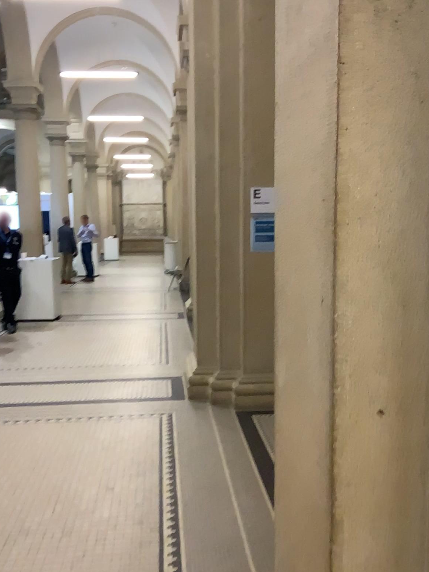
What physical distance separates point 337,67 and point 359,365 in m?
0.52

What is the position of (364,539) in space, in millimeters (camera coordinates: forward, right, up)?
(1092, 280, -471)

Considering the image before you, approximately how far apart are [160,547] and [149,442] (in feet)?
4.47

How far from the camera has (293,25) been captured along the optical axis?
130cm

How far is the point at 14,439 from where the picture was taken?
426 cm

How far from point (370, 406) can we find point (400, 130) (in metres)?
0.49

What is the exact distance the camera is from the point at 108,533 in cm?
290

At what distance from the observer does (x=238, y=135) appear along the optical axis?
4.75 meters

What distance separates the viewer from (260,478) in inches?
139

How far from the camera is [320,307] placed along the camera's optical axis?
1.08 metres

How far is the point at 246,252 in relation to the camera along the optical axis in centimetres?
482

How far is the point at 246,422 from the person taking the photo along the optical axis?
14.8 feet

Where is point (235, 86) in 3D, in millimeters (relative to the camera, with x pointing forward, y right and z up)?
(4831, 171, 1632)

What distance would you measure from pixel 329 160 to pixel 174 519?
2.49m

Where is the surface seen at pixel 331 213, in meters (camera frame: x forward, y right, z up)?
(1.03, 0.21, 0.13)

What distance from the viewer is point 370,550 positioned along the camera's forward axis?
109 centimetres

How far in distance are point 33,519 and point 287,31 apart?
2.70 meters
